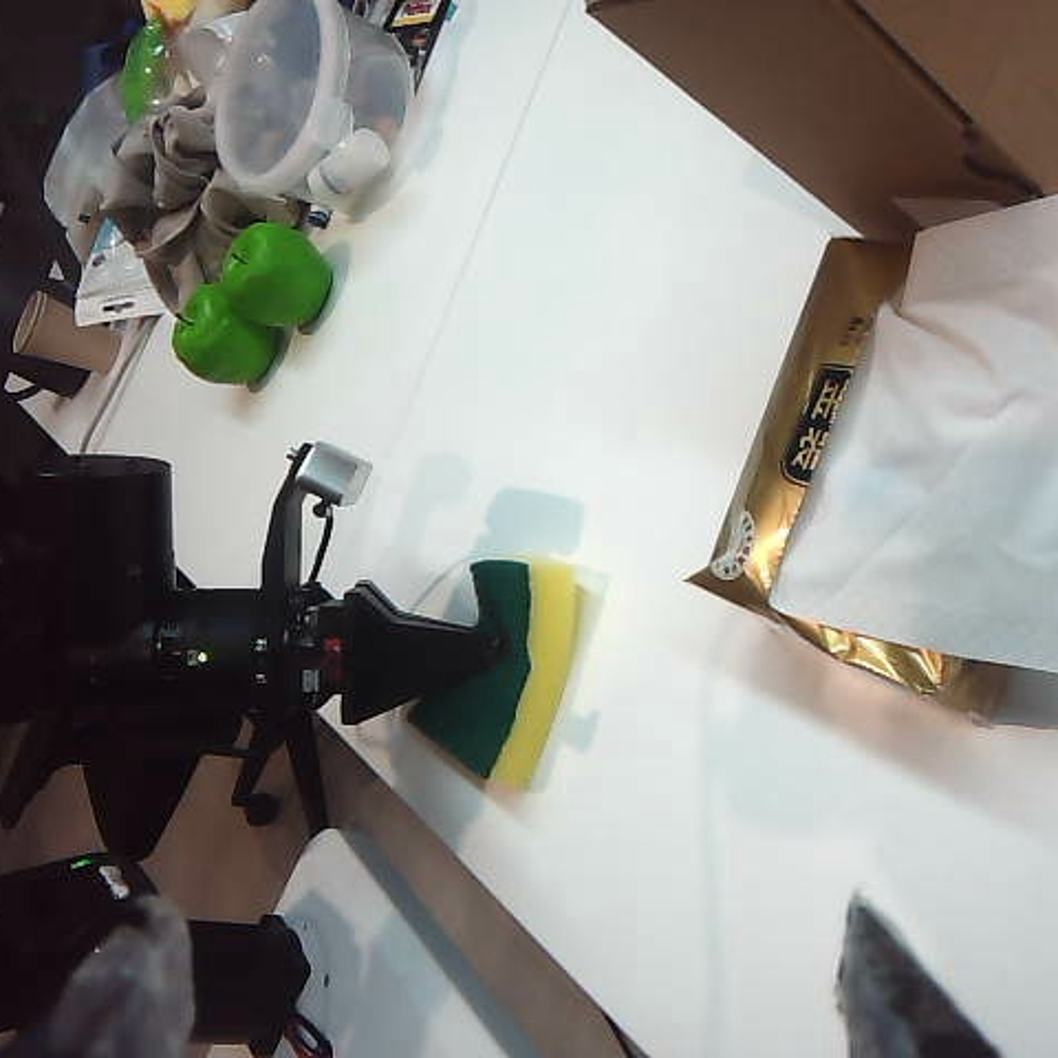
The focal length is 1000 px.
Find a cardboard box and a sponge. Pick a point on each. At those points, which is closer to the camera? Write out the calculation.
Cardboard box: pixel (882, 100), depth ≈ 25.8 cm
Sponge: pixel (492, 721), depth ≈ 49.0 cm
Depths: 25.8 < 49.0
Answer: cardboard box
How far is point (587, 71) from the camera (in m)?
0.615
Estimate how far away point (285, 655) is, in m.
0.438
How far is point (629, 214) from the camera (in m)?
0.540
